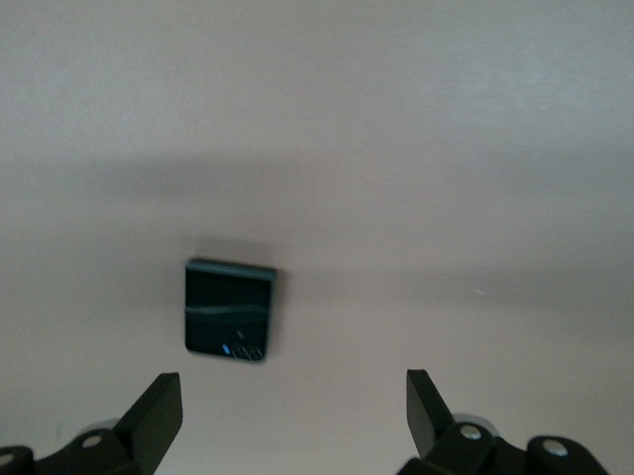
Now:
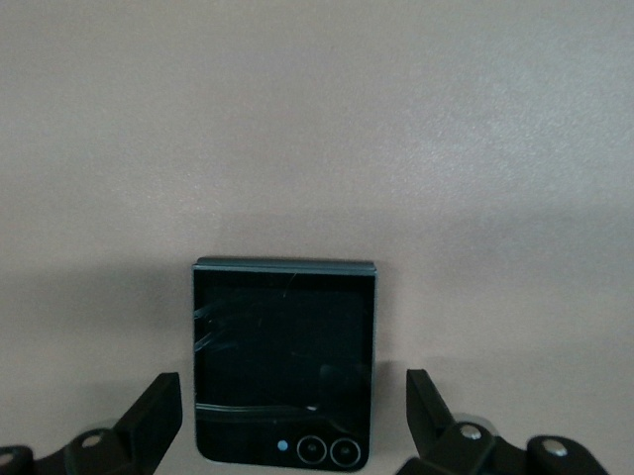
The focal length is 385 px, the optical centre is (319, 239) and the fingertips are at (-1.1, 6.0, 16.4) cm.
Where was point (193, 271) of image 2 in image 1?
[187, 270]
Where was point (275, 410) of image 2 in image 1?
[222, 331]
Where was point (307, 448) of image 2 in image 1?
[236, 348]
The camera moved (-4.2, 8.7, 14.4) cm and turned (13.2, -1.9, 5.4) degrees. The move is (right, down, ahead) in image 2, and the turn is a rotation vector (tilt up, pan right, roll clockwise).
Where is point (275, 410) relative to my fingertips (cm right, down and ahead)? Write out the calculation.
Same point in image 1: (222, 331)
Lens distortion: small
Without the rotation = (222, 331) rotated by (-13.2, 1.9, -5.4) degrees = (242, 440)
Parallax in x = 242 - 275 = -33 px
Pixels from centre = 242 - 319 = -77 px
Depth = (focal length * move right - pixels from centre * move ahead) / parallax = (385 * (-4.2) - (-77) * 14.4) / (-33) = (-1617 - (-1108.8)) / (-33) = -508.2 / (-33) = 15.4 cm
Right of the camera = (x - centre x) * depth / focal length = (275 - 319) * 15.4 / 385 = -1.8 cm
Down from the camera = (y - centre y) * depth / focal length = (410 - 239) * 15.4 / 385 = 6.8 cm
From the fingertips = (right, down, depth) - fingertips = (-1.8, 6.8, 15.4) - (-1.1, 6.0, 16.4) = (-0.7, 0.8, -1.0) cm
Between the fingers? yes
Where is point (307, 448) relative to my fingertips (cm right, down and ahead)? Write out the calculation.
Same point in image 1: (236, 348)
Lens distortion: small
Without the rotation = (236, 348) rotated by (-13.2, 1.9, -5.4) degrees = (258, 459)
Parallax in x = 258 - 307 = -49 px
Pixels from centre = 258 - 319 = -61 px
Depth = (focal length * move right - pixels from centre * move ahead) / parallax = (385 * (-4.2) - (-61) * 14.4) / (-49) = (-1617 - (-878.4)) / (-49) = -738.6 / (-49) = 15.1 cm
Right of the camera = (x - centre x) * depth / focal length = (307 - 319) * 15.1 / 385 = -0.5 cm
Down from the camera = (y - centre y) * depth / focal length = (448 - 239) * 15.1 / 385 = 8.2 cm
From the fingertips = (right, down, depth) - fingertips = (-0.5, 8.2, 15.1) - (-1.1, 6.0, 16.4) = (0.6, 2.2, -1.3) cm
Between the fingers? no
